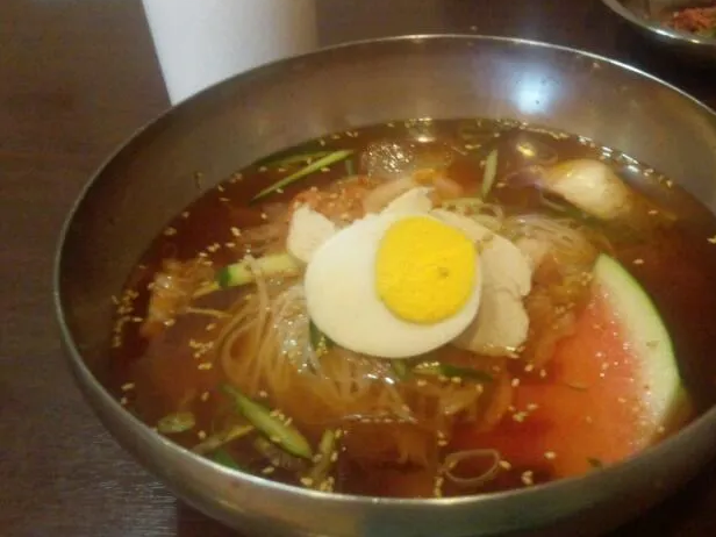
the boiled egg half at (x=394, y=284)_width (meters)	0.044
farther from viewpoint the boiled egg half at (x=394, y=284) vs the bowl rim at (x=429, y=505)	boiled egg half
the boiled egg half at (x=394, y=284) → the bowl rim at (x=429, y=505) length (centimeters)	10.5
